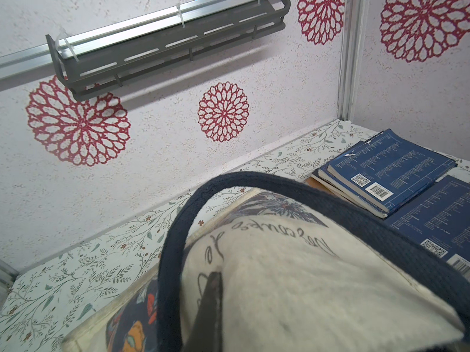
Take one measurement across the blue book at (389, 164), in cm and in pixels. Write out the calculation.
Physical size ~ 15.1 cm
Endpoints: (371, 138), (413, 197)
Size in the image = sqrt((413 - 371)**2 + (197 - 138)**2) = 72 px
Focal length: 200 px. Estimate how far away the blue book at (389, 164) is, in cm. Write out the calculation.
Distance from the camera = focal length * physical size / size in the image = 200 * 15.1 / 72 = 41.9 cm
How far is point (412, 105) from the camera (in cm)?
57.4
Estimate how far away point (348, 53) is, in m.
0.65
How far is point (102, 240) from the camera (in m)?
0.55
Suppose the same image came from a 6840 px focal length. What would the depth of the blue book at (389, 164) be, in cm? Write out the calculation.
Distance from the camera = focal length * physical size / size in the image = 6840 * 15.1 / 72 = 1434.5 cm
